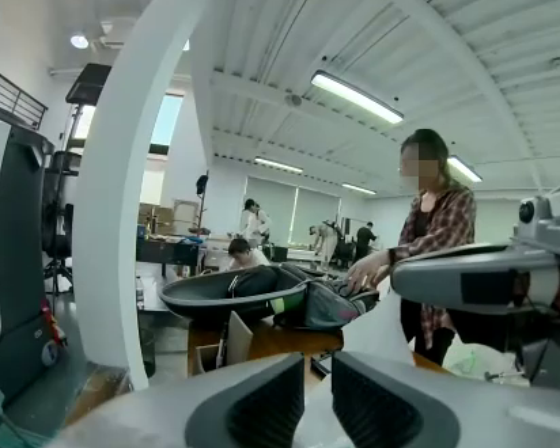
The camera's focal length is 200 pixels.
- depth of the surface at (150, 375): 1.05 m.
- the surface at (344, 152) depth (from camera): 3.91 m.
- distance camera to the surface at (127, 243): 0.85 m.
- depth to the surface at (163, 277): 2.12 m.
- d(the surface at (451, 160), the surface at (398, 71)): 1.67 m.
